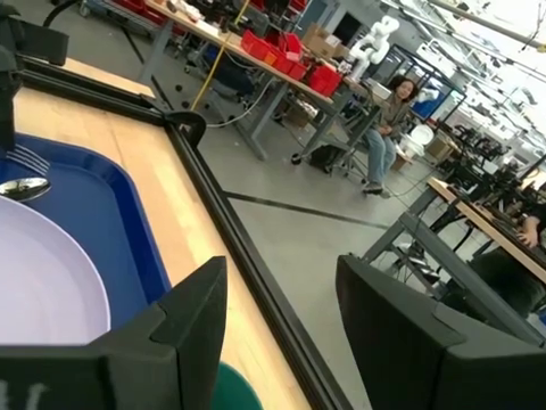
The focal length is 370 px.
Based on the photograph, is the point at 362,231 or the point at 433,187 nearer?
the point at 433,187

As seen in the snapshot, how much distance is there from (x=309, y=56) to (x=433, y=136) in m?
2.605

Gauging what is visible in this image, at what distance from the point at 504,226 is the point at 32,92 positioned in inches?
104.05

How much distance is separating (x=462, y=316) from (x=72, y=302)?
0.991 ft

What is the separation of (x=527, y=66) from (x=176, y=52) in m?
4.015

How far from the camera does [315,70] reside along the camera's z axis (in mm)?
3116

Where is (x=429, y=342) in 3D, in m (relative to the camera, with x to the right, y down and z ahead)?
(0.026, 0.023, 0.063)

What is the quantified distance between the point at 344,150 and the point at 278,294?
3.634 meters

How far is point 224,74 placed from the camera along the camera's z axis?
341.8 cm

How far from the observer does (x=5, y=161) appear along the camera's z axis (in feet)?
1.282

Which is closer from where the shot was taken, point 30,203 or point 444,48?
point 30,203

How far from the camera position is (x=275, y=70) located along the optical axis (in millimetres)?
2880

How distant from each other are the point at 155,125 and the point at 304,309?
61.93 inches

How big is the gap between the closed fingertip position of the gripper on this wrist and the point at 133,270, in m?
0.317

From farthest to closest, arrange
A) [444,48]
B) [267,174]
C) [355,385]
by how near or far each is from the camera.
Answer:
[444,48]
[267,174]
[355,385]

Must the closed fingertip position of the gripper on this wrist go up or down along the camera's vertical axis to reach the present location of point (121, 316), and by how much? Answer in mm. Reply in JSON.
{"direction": "down", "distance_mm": 85}

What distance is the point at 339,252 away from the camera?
9.291 ft

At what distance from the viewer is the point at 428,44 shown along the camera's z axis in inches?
191.80

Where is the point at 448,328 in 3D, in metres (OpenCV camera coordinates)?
(0.030, 0.021, 0.065)

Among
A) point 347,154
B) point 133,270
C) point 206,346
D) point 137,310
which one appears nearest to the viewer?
point 206,346

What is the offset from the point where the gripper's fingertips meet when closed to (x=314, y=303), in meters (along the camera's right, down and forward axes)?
(0.232, 0.546, 2.018)

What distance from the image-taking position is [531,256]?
6.948 feet

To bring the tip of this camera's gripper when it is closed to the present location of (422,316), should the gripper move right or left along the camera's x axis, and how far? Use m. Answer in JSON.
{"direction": "right", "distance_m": 0.025}

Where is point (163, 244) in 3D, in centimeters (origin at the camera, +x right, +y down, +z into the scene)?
(-13.6, 4.8, 44.4)

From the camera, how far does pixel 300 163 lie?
397.1cm

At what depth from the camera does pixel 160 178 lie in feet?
1.815

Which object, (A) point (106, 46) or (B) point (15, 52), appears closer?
(B) point (15, 52)
